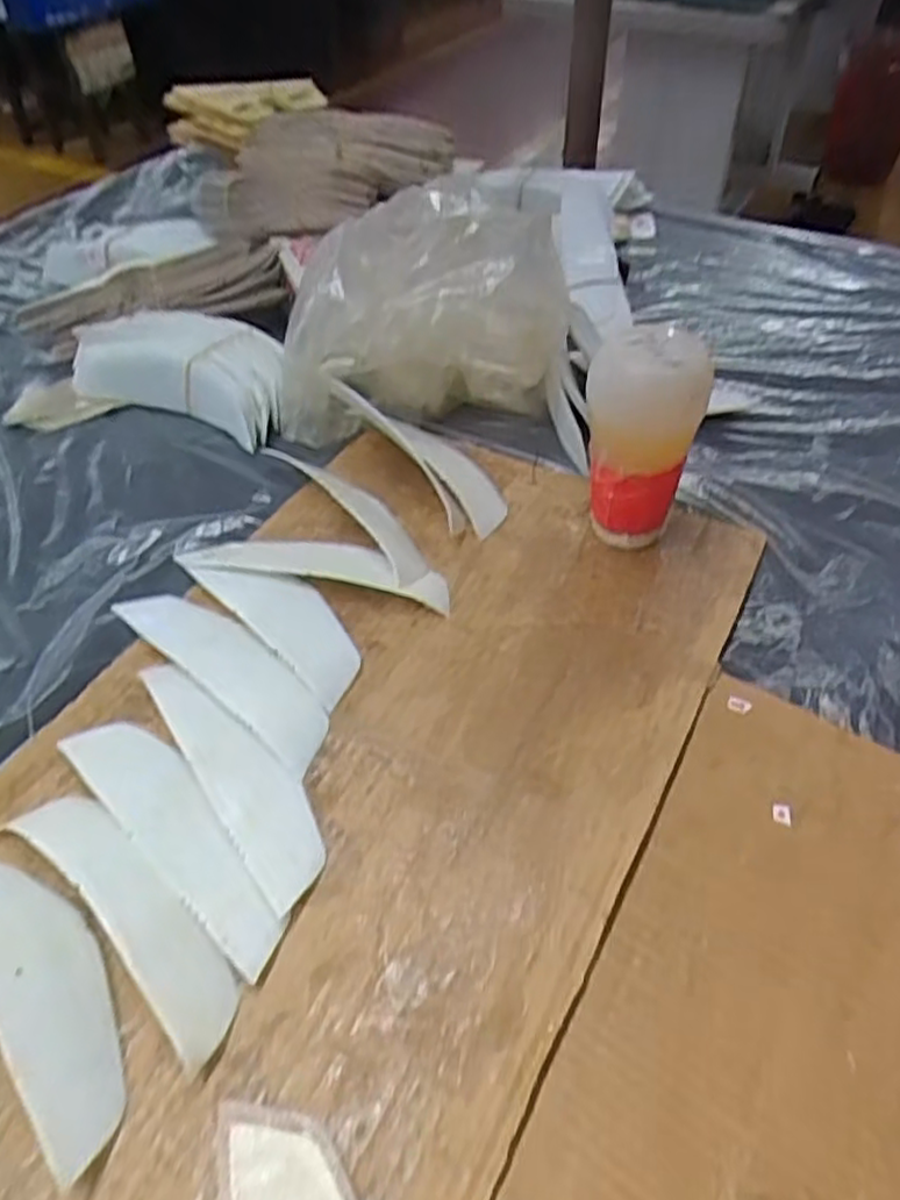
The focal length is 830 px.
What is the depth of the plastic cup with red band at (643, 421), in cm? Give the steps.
Opposite edges: (664, 323), (614, 547)
Real size: about 13.3 cm
Size in pixels = sqrt((664 - 614)^2 + (547 - 323)^2) = 230 px
Depth = focal length * real size / size in pixels = 830 * 13.3 / 230 = 48.0 cm
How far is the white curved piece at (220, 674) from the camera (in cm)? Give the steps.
Opposite edges: (115, 604), (306, 773)
Real size: about 13.8 cm
Size in pixels = sqrt((306 - 115)^2 + (773 - 604)^2) = 255 px
Depth = focal length * real size / size in pixels = 830 * 13.8 / 255 = 44.9 cm
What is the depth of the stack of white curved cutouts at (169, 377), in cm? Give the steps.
Opposite edges: (77, 333), (279, 399)
Real size: about 16.1 cm
Size in pixels = sqrt((279 - 77)^2 + (399 - 333)^2) = 213 px
Depth = focal length * real size / size in pixels = 830 * 16.1 / 213 = 62.7 cm
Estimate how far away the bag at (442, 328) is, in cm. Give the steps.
Opposite edges: (290, 312), (568, 310)
Real size: about 19.4 cm
Size in pixels = sqrt((568 - 290)^2 + (312 - 310)^2) = 278 px
Depth = focal length * real size / size in pixels = 830 * 19.4 / 278 = 57.9 cm
